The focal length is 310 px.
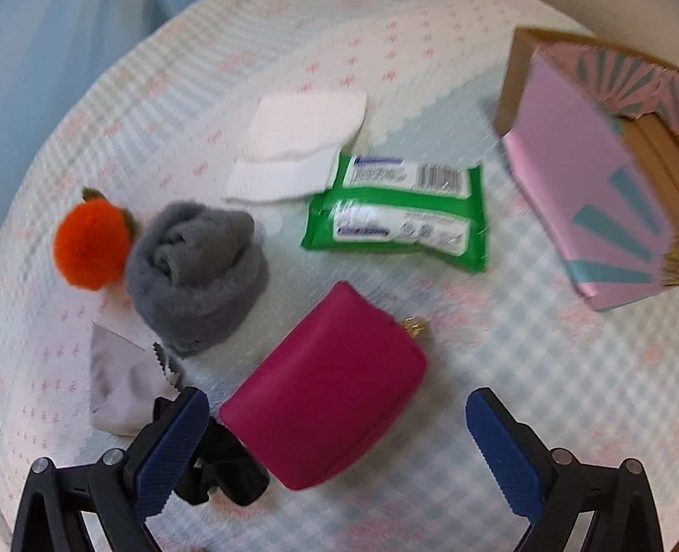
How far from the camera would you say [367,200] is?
0.594 ft

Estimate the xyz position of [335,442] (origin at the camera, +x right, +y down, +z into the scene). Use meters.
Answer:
(-0.002, 0.080, 0.132)

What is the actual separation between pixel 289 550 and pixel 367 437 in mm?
120

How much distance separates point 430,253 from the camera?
182mm

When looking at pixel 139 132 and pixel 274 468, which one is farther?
pixel 139 132

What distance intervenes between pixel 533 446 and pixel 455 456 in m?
0.103

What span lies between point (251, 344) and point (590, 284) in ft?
0.777

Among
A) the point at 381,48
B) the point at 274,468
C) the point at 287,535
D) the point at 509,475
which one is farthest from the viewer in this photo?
the point at 381,48

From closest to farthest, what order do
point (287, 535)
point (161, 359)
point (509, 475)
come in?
point (509, 475)
point (287, 535)
point (161, 359)

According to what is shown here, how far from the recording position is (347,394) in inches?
5.36

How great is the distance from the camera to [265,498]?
0.516ft

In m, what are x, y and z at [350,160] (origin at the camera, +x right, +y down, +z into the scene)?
(0.008, -0.079, 0.198)

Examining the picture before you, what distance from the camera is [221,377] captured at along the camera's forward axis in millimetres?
186

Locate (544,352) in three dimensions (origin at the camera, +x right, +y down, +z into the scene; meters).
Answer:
(0.128, 0.044, 0.153)

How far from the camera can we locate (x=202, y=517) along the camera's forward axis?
0.160m

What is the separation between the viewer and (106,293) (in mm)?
216

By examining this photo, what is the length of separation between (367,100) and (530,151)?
131 millimetres

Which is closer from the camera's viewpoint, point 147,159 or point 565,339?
point 565,339

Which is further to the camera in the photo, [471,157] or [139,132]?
[139,132]

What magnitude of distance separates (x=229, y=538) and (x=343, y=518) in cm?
9.5

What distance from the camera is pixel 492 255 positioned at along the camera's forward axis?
0.588 ft

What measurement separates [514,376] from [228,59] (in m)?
0.394

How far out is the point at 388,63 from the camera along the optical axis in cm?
22.5
